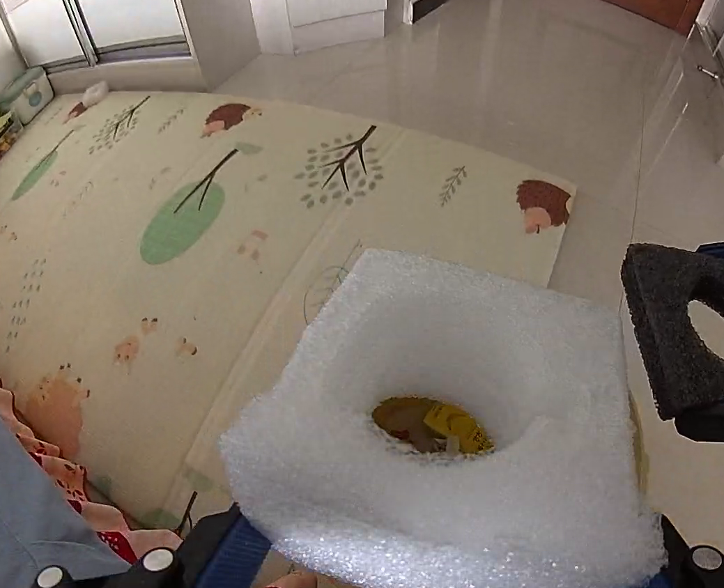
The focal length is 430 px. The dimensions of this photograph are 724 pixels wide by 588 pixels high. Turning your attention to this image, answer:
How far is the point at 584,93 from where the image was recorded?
0.972m

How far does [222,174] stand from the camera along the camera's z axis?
2.783 ft

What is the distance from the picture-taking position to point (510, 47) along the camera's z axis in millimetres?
1108

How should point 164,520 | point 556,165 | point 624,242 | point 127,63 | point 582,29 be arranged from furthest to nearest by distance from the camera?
point 582,29 > point 127,63 > point 556,165 > point 624,242 > point 164,520

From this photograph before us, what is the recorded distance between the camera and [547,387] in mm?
92

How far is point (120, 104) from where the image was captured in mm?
1117

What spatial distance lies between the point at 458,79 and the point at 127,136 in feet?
2.891

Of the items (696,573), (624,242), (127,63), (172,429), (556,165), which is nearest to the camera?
(696,573)

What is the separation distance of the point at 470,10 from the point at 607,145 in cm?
83.5

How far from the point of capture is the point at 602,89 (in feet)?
3.242

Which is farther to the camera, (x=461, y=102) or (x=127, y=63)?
(x=127, y=63)

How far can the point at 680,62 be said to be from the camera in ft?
3.835

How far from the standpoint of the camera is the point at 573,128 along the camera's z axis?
880 millimetres

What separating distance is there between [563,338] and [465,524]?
0.060 m

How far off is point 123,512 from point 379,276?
0.633m

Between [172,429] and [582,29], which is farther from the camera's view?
[582,29]

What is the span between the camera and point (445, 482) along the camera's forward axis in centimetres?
7.0

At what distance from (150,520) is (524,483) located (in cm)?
63.0

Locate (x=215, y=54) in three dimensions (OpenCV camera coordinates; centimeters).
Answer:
(-42.9, -67.6, 102.0)

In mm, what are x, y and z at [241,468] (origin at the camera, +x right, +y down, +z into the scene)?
(-22, 29, 68)

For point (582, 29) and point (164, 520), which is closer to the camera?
point (164, 520)

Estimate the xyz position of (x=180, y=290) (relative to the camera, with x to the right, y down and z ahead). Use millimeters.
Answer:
(-319, -16, 705)

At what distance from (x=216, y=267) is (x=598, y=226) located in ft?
2.301
